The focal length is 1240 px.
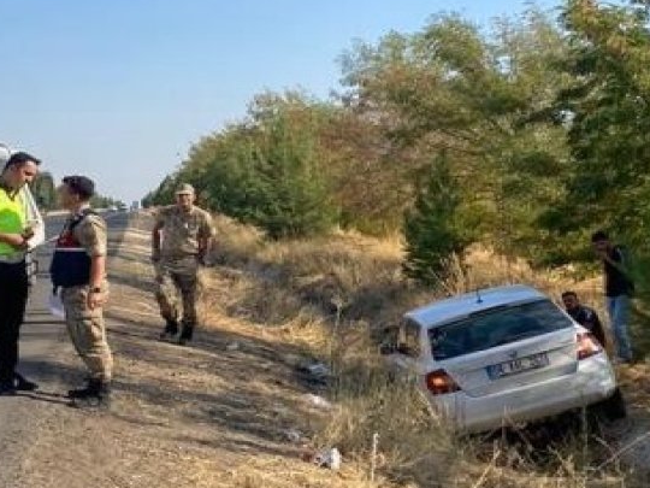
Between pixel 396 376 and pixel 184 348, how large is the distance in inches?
127

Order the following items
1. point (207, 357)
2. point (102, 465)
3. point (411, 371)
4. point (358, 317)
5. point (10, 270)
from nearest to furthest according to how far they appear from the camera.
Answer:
point (102, 465) < point (10, 270) < point (411, 371) < point (207, 357) < point (358, 317)

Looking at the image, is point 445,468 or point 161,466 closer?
point 161,466

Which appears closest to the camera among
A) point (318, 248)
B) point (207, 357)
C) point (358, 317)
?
point (207, 357)

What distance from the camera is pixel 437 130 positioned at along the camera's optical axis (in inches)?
1215

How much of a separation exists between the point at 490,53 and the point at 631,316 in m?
16.2

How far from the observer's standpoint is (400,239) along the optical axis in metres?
40.8

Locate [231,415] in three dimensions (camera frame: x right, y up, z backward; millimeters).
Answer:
(-808, -1482, -10655)

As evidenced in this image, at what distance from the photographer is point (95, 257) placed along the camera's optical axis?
9036 millimetres

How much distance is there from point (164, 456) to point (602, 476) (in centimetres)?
450

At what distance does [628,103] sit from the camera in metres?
16.9

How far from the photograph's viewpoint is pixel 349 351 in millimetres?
17574

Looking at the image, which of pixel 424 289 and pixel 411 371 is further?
pixel 424 289

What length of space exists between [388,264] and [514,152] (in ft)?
28.6

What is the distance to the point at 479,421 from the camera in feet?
36.6

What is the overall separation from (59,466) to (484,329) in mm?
5251

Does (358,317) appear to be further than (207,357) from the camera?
Yes

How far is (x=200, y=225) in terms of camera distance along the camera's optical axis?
13.9 metres

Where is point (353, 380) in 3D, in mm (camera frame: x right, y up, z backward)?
(307, -1499, -13656)

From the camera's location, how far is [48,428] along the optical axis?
830 cm

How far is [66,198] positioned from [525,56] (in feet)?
66.5

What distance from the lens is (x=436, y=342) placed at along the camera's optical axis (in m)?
11.6

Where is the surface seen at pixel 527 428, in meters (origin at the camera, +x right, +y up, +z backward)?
(1.93, -1.77, -12.00)
